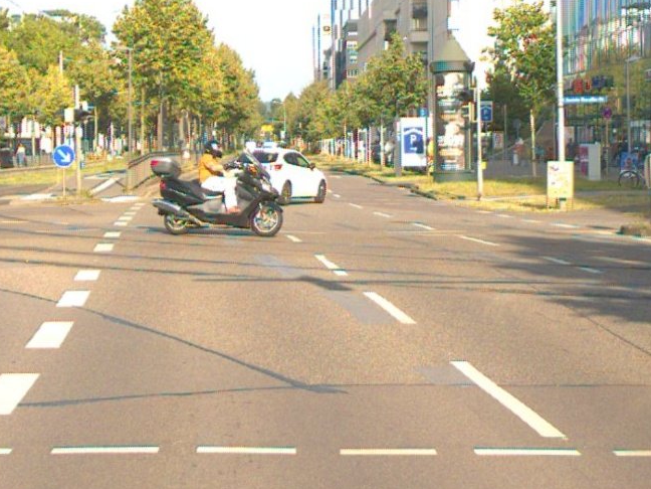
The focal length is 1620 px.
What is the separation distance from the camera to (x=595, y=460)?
799cm

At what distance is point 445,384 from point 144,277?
851 centimetres

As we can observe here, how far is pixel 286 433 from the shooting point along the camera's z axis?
8.63 m

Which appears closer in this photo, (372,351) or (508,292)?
(372,351)

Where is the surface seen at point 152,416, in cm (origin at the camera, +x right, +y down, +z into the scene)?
(-97, 91, 911)

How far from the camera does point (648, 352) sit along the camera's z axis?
1180cm

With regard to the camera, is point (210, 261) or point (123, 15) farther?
point (123, 15)

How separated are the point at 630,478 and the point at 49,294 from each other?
9881mm

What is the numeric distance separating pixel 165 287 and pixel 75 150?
28.4 meters

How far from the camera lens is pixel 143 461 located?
310 inches

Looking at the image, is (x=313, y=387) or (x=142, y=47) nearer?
(x=313, y=387)

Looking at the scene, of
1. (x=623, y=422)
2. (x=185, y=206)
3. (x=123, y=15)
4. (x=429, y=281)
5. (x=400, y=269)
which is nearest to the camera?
(x=623, y=422)

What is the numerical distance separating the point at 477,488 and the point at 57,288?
10313mm

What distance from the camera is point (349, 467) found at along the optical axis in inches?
304

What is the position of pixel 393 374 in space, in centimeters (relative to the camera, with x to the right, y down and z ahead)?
(44, 81, 1071)

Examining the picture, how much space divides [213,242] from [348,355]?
13114mm

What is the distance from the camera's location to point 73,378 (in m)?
10.6

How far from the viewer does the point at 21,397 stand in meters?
9.72

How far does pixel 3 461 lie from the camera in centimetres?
790

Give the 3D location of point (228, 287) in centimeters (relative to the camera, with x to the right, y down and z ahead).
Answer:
(-100, 42, 1678)

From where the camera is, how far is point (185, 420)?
8.82 metres

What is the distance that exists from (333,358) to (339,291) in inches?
193

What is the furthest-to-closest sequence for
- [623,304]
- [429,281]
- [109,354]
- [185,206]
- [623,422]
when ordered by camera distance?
1. [185,206]
2. [429,281]
3. [623,304]
4. [109,354]
5. [623,422]
